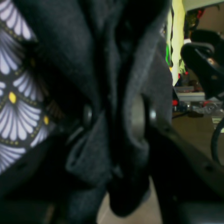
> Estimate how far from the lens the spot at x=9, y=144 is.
8.8 centimeters
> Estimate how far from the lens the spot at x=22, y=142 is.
9.3 centimeters
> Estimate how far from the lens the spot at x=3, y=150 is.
8.5 centimeters
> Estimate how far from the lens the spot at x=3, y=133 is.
8.5 centimeters
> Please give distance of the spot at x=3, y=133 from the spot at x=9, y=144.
0.7 centimeters
